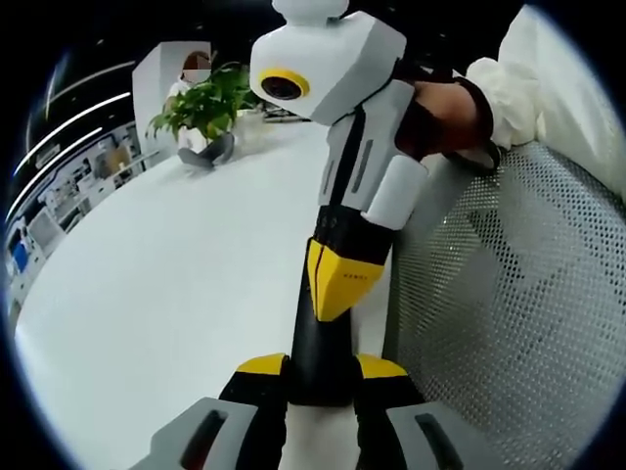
farthest of the surface at <343, 177> and the surface at <219, 261>: The surface at <219, 261>.
est. distance the surface at <343, 177> to the surface at <370, 104>: 4.4 cm.
lens-to-surface at <341, 258> distance: 9.0 cm.
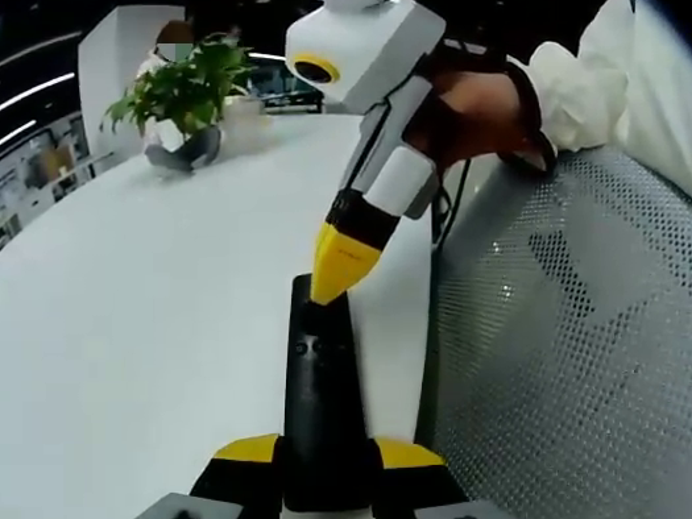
farthest of the surface at <157, 418> and the surface at <166, 266>: The surface at <166, 266>.
est. distance the surface at <500, 169> to the surface at <166, 266>: 30.9 cm.
lens-to-surface at <241, 86> distance: 53.7 cm.
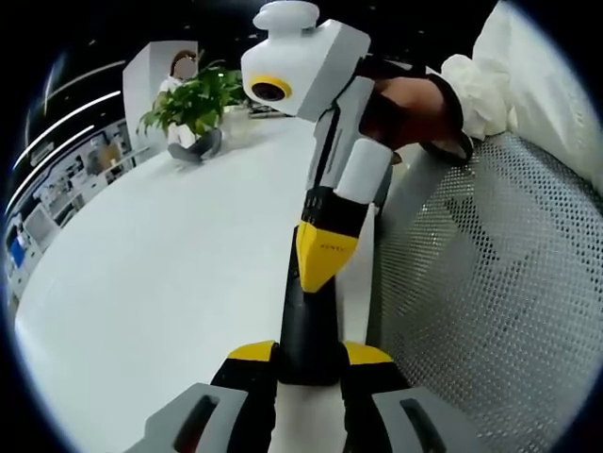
farthest of the surface at <346, 154> and the surface at <209, 103>: The surface at <209, 103>.
est. distance the surface at <346, 154> to the surface at <365, 306>: 11.4 cm.
lens-to-surface at <368, 248> distance: 19.4 cm.
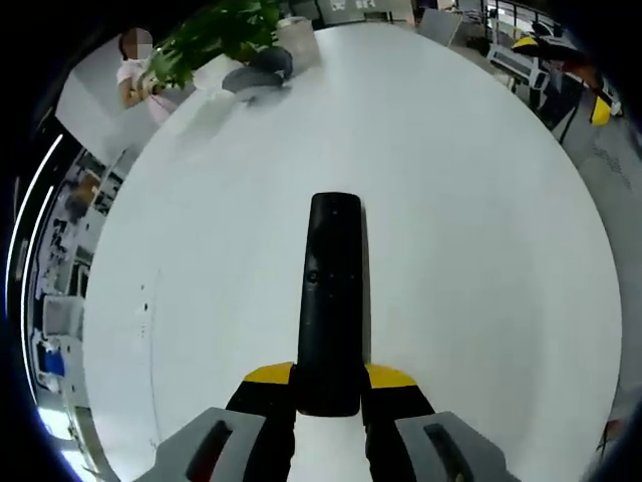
farthest of the surface at <195, 138> and the surface at <313, 242>: The surface at <195, 138>.
est. distance the surface at <313, 242> to the surface at <409, 282>: 7.1 cm.
lens-to-surface at <409, 282> distance: 13.8 cm.
